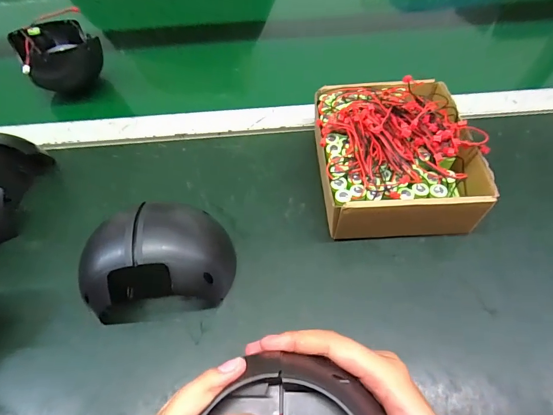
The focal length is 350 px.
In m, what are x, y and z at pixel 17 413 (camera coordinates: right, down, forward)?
(-0.193, 0.154, 0.261)

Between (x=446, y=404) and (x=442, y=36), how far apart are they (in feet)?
2.803

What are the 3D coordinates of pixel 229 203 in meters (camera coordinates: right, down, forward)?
(-0.049, -0.004, 0.367)

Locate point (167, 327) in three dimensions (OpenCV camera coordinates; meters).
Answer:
(-0.093, 0.102, 0.296)

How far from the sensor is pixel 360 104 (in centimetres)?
34.5

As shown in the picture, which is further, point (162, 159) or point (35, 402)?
point (162, 159)

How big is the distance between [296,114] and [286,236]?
17.4 cm

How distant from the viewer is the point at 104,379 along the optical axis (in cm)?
27.7

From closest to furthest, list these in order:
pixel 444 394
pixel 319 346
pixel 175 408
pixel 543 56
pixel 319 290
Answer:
1. pixel 175 408
2. pixel 319 346
3. pixel 444 394
4. pixel 319 290
5. pixel 543 56

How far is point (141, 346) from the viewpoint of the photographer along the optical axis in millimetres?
289

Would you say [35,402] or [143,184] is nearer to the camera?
[35,402]

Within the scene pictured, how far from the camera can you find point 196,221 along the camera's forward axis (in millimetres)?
329

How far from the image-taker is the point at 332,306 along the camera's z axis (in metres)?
0.300

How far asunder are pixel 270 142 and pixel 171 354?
0.242 metres

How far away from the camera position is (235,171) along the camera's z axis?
39.2cm

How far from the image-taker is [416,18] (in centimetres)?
80.4

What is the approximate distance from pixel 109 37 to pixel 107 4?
75 mm

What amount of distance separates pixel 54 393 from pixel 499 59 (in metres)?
1.086

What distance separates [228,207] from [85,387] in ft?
0.638

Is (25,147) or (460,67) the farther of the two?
(460,67)

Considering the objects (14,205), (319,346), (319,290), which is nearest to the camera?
(319,346)

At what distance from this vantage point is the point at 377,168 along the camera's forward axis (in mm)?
308

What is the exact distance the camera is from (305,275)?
0.318 metres
